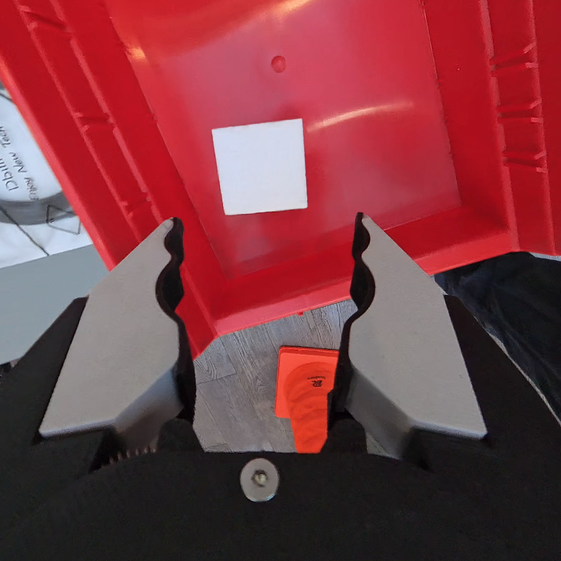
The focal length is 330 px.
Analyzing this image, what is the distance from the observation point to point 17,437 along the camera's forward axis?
0.200ft

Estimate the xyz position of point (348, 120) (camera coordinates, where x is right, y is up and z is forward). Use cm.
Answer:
(4.5, 10.8, 21.4)

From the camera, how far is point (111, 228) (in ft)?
0.522

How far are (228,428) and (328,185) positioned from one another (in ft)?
4.305

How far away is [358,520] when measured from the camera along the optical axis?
5.0 cm

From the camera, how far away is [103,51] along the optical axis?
0.178m

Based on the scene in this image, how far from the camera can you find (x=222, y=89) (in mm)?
207

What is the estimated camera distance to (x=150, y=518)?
49mm

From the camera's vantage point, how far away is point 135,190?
18.2 cm

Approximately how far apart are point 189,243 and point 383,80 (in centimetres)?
16.5

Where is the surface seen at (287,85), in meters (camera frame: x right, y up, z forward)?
(0.004, 0.129, 0.205)

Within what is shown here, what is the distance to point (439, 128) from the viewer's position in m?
0.214

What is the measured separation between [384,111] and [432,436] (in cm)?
20.7

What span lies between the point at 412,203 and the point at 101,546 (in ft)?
0.791

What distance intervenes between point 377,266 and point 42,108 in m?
0.153

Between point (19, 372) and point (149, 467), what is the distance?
0.133 feet

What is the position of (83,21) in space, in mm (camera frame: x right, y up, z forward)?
(-109, 144, 167)

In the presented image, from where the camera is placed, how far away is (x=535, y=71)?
0.137m
